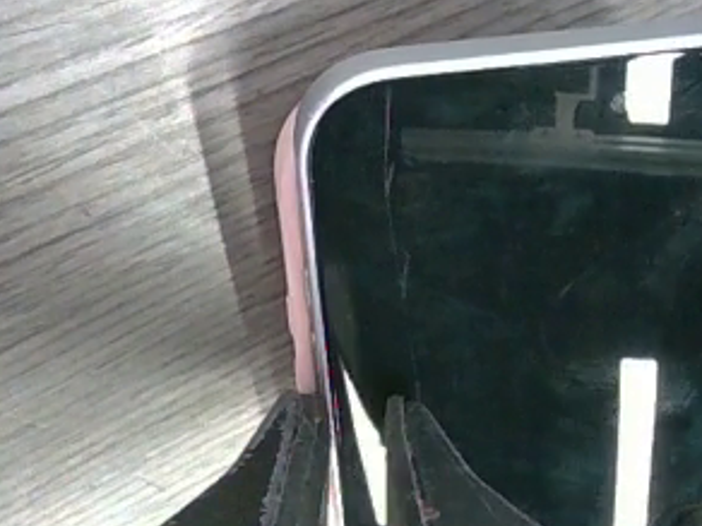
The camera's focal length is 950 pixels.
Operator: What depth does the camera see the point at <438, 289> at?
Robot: About 5.6in.
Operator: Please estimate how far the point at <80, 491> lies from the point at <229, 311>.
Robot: About 1.4in.
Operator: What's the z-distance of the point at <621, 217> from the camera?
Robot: About 5.6in.
